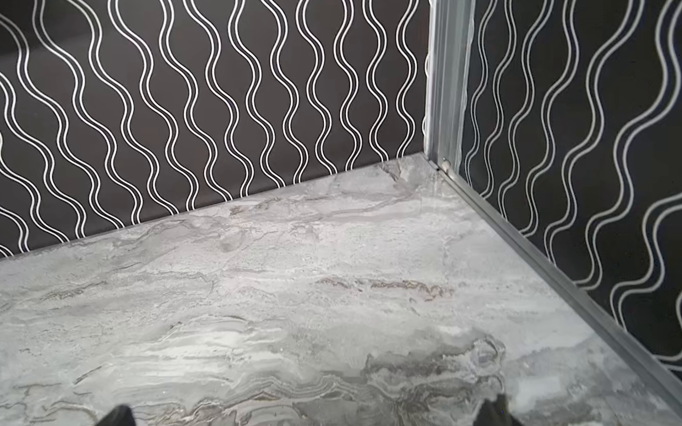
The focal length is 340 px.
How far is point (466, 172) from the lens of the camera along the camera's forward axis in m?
0.529

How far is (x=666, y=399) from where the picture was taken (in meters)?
0.236

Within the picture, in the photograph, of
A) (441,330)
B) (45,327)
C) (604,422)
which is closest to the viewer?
(604,422)

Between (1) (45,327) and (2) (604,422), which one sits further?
(1) (45,327)

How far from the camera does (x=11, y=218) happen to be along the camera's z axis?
0.434 metres

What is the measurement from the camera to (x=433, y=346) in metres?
0.273

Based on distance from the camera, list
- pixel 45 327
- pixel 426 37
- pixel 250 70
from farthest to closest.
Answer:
pixel 426 37 → pixel 250 70 → pixel 45 327

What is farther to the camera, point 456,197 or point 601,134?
point 456,197

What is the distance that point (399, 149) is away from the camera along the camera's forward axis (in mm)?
538

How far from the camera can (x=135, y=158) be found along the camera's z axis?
44.4cm

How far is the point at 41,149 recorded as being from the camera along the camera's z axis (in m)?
0.407

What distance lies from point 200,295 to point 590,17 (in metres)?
0.400

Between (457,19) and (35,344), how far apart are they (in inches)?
22.36

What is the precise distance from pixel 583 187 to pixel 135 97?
1.605 feet

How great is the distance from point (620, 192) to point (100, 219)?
1.959 feet

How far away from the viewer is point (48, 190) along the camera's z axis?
0.432 metres

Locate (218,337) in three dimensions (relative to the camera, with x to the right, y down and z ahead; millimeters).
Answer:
(-112, 105, 295)

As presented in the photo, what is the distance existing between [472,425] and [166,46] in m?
0.459

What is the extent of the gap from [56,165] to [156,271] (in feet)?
0.689

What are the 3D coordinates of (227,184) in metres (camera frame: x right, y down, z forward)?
(-0.170, -0.039, 0.495)

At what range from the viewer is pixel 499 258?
0.339 meters

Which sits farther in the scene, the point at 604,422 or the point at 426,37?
the point at 426,37

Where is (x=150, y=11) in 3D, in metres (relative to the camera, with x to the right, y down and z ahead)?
(-0.215, -0.211, 0.374)
